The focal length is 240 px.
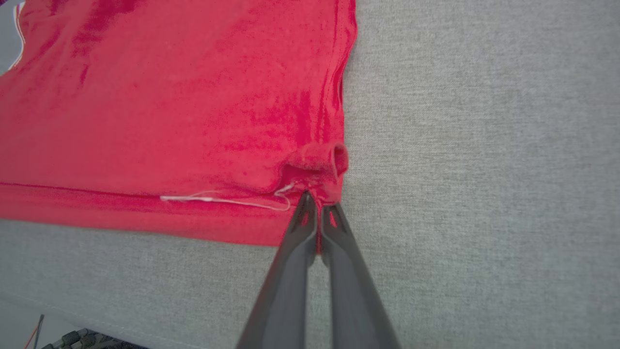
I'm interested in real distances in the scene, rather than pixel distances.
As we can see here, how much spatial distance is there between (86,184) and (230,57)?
0.142 metres

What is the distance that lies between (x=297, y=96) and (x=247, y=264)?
0.107 meters

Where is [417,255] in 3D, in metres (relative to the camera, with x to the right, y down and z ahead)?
(0.056, 0.042, 0.123)

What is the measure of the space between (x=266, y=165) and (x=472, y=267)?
12.2cm

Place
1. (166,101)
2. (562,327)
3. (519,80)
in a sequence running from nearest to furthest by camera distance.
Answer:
(562,327)
(519,80)
(166,101)

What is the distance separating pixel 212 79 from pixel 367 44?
11.0 centimetres

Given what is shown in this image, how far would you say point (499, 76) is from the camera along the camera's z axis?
0.444 ft

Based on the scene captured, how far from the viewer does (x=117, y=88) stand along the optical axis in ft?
0.608

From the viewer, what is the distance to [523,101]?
0.129 m

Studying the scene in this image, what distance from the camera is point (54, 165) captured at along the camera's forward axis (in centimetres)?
17.9

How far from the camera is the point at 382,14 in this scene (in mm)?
163

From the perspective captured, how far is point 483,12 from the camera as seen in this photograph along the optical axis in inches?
5.89

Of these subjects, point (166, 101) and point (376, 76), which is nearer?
point (376, 76)

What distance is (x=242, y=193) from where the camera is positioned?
0.144 metres

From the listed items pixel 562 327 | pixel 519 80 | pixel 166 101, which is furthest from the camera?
pixel 166 101

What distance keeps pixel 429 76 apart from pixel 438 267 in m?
0.110

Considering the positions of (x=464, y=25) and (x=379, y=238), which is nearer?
(x=379, y=238)

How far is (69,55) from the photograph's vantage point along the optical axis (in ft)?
0.667

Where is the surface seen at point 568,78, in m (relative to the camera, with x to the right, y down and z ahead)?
(0.149, -0.055, 0.128)

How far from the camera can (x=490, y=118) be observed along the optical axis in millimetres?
130

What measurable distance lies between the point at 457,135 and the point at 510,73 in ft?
0.169

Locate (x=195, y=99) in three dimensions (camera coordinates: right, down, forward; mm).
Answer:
(-81, -53, 168)
